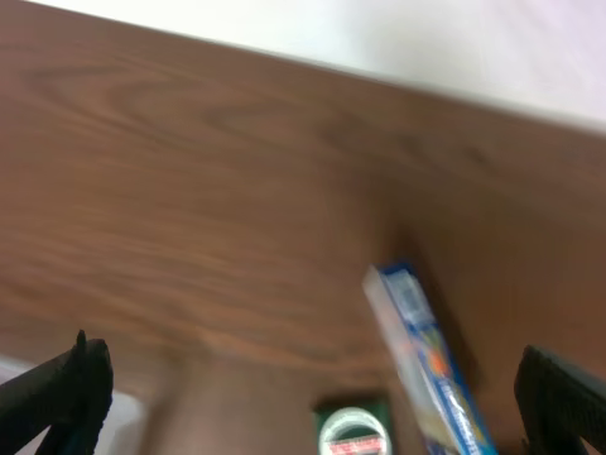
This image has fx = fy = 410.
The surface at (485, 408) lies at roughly 371 millimeters from the camera.
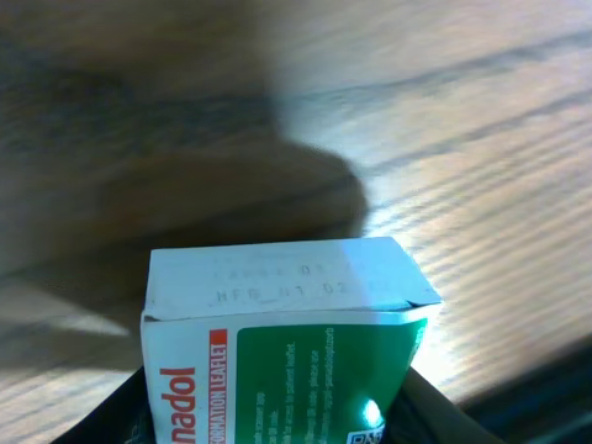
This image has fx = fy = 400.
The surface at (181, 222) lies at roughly 78 millimeters from the camera.
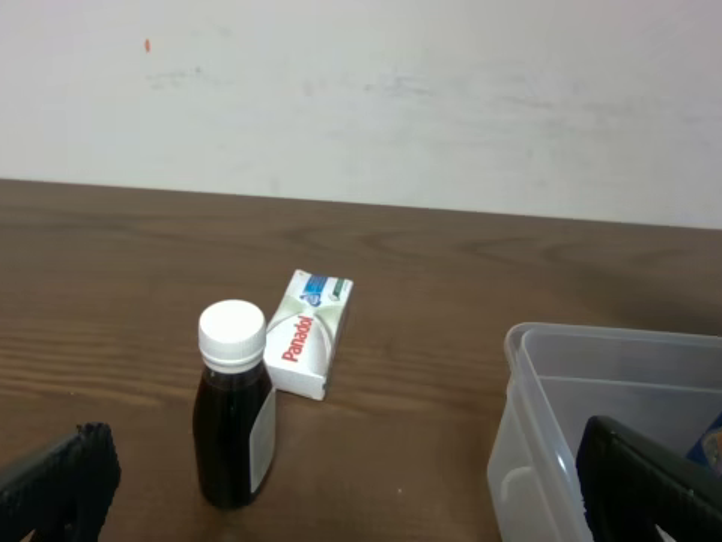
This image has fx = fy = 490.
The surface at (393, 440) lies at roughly 311 millimeters from the camera.
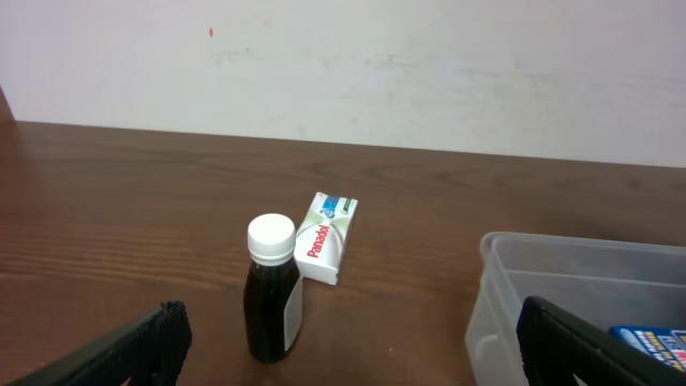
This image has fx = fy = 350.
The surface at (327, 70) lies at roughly 551 millimeters from the camera.
